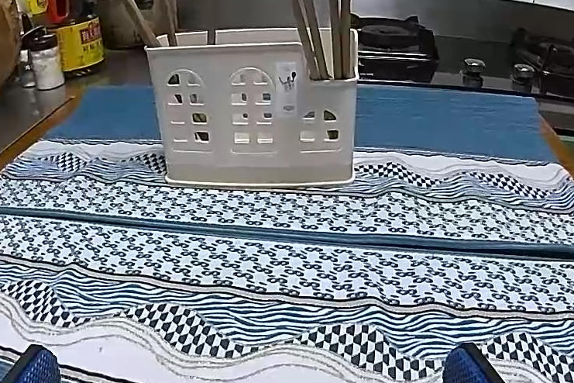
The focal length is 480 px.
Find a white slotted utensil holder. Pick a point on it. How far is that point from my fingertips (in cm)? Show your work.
Where the fingertips would meet: at (251, 346), depth ≈ 12.9 cm
White slotted utensil holder: at (242, 112), depth ≈ 43.2 cm
Forward = object depth - fingertip depth = 43.2 - 12.9 = 30.3 cm
Right of the fingertips ≈ -0.5 cm
Down from the fingertips ≈ -13.0 cm
Total distance = √(forward² + right² + down²) = √(30.3² + (-0.5)² + (-13.0)²) = 33.0 cm
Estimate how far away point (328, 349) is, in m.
0.30
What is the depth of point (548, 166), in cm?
46.8
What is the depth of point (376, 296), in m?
0.33
